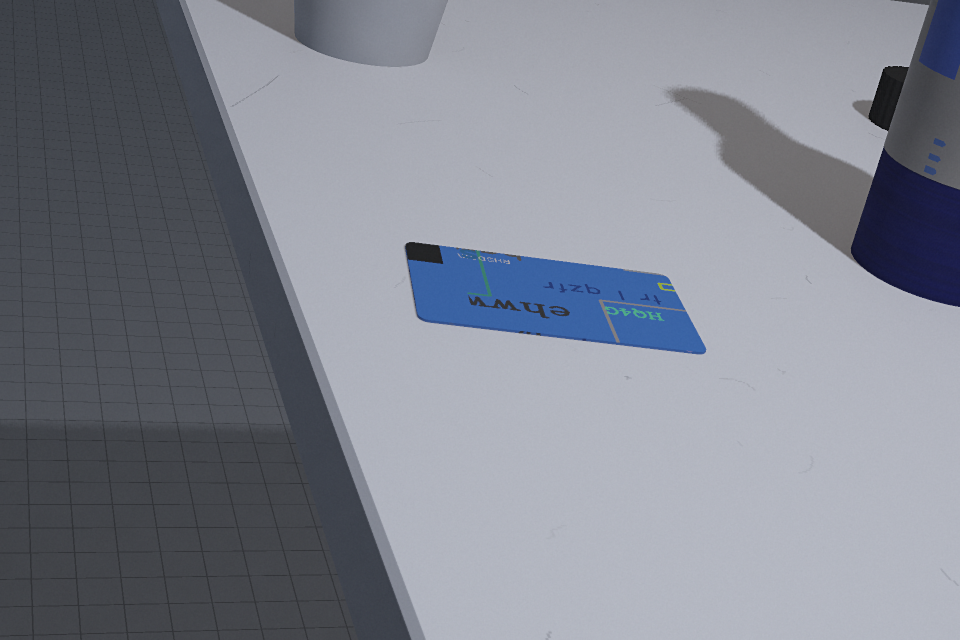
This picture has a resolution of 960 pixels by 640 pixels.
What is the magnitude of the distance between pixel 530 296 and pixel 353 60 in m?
0.220

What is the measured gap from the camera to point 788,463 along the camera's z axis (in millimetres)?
386

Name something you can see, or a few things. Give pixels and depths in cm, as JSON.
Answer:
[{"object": "card", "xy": [549, 298], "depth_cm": 44.9}]

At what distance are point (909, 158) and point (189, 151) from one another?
2638mm

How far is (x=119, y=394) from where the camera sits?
2.127 meters

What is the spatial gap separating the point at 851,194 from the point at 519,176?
0.145m

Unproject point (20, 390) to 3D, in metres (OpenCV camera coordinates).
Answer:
(-0.641, 0.098, 2.086)

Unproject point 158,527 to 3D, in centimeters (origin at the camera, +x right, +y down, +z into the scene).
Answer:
(-40.0, 25.8, 186.0)

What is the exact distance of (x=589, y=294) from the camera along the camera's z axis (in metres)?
0.457

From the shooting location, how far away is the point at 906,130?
0.504 m

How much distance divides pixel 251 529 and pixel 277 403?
32.7cm

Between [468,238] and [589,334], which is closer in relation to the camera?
[589,334]

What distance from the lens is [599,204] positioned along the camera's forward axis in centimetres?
53.2

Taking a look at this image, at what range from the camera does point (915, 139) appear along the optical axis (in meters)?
0.500

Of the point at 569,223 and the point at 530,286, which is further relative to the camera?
the point at 569,223

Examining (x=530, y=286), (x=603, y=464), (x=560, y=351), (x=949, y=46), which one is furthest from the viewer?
(x=949, y=46)

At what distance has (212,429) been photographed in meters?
2.090

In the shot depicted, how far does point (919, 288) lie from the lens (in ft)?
1.672
